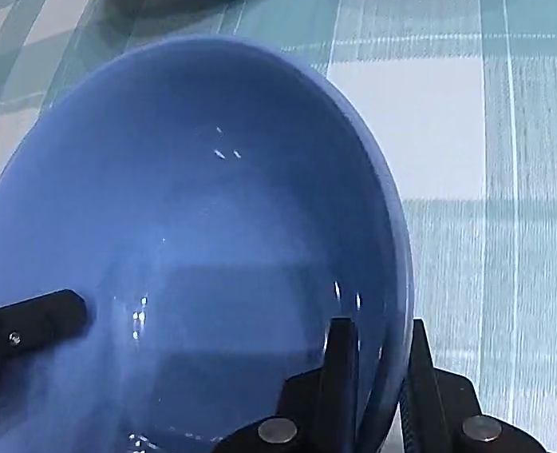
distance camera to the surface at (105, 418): 18.8 centimeters
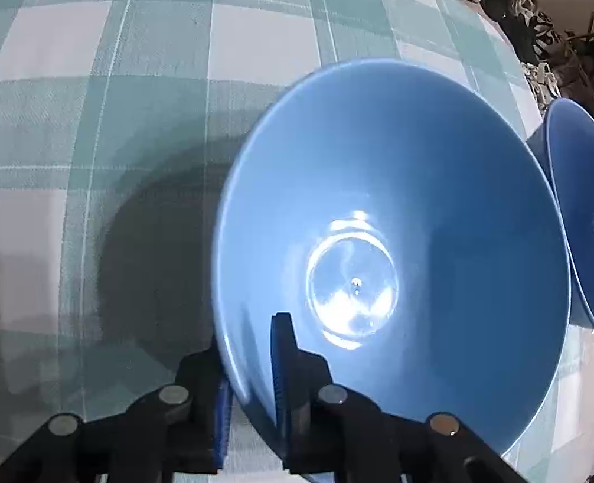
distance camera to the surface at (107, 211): 16.6 centimeters
